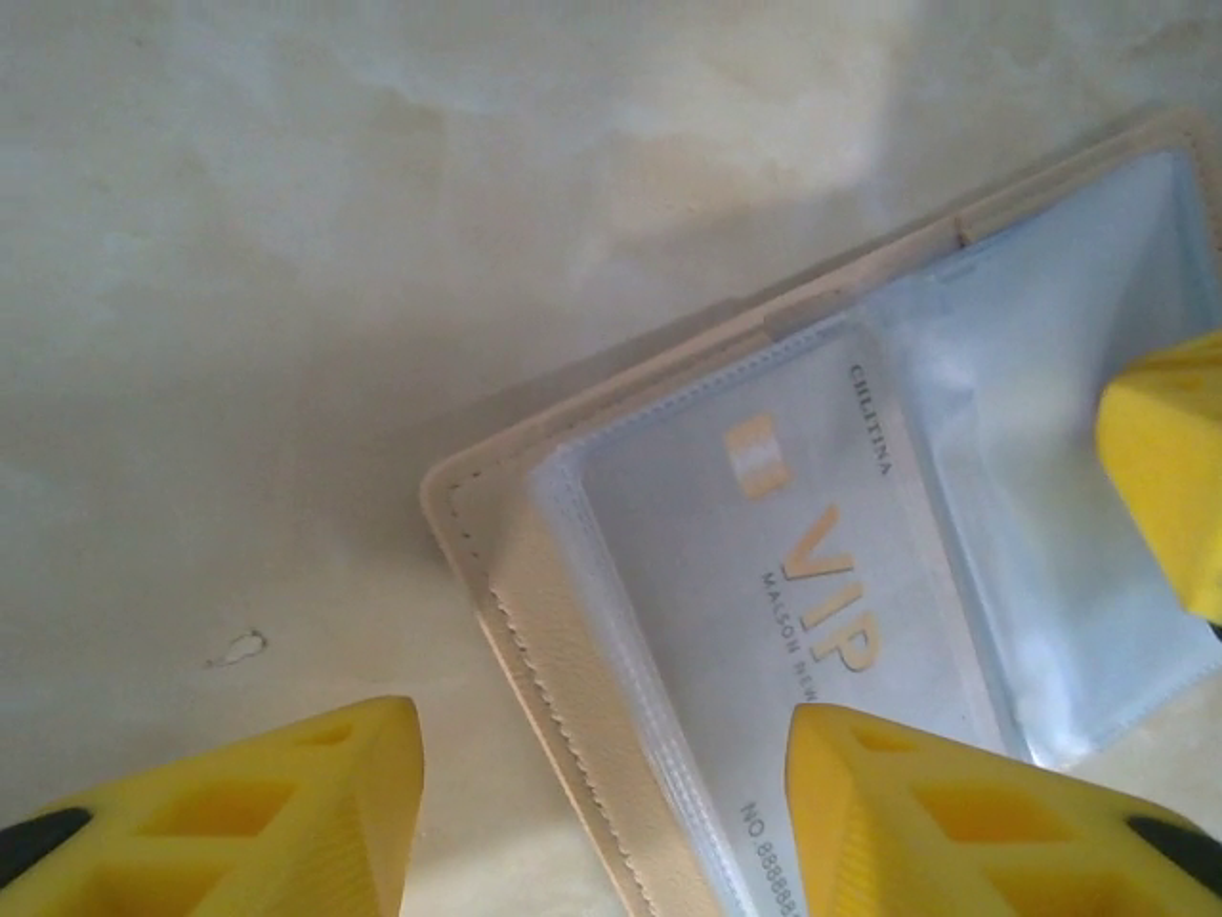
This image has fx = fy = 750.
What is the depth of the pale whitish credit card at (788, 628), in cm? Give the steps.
Physical size: about 5.6 cm
Opposite edges: (630, 698), (946, 560)
Size in pixels = sqrt((946 - 630)^2 + (698 - 560)^2) = 345 px
Depth = focal length * physical size / size in pixels = 750 * 5.6 / 345 = 12.2 cm
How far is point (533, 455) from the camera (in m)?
0.109
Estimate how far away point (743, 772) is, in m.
0.115
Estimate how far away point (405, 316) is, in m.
0.103
